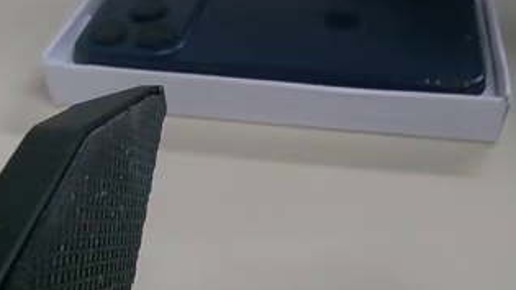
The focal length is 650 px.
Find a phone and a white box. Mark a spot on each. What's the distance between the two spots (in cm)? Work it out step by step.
Phone: pixel (228, 22), depth: about 24.7 cm
White box: pixel (457, 117), depth: about 22.5 cm
Gap across the image: about 9.0 cm
Depth gap = 24.7 - 22.5 = 2.2 cm
Distance = sqrt(gap across the image^2 + depth gap^2) = sqrt(9.0^2 + 2.2^2) = 9.3 cm
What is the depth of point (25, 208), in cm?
6.3
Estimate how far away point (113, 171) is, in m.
0.081
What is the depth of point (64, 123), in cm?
7.7
